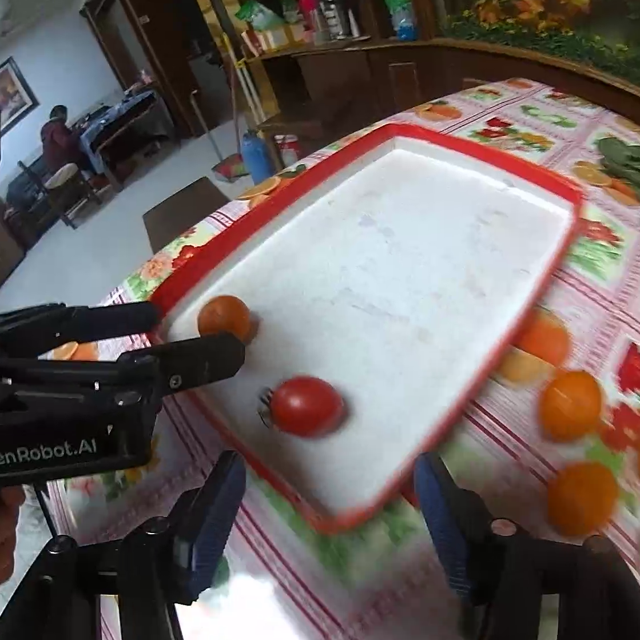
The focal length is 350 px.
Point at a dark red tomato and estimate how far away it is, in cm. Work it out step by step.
Position in the image: (304, 407)
Edge pixels: (268, 406), (344, 406)
Apparent size = 344 − 268 = 76 px
True size ≈ 3.6 cm
Distance = focal length × true size ÷ apparent size = 350 × 3.6 ÷ 76 = 16.6 cm
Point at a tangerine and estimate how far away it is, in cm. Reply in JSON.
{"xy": [571, 399], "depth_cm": 12.7}
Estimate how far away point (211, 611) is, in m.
0.139
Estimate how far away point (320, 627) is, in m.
0.128
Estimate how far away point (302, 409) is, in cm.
16.1
